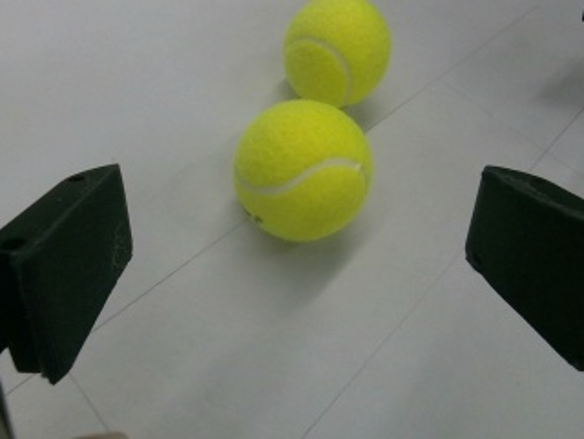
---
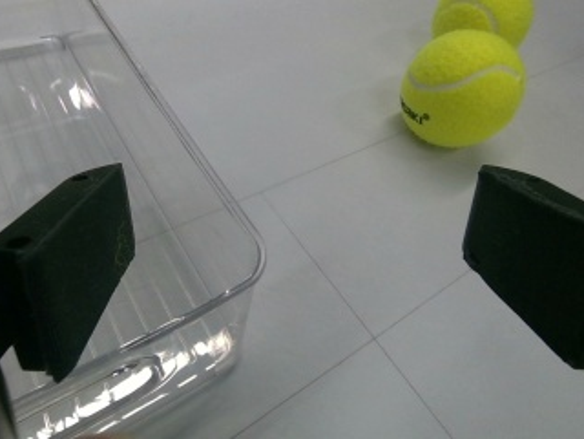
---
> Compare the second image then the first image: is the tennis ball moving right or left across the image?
Left
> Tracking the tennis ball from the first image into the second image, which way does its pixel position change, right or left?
Right
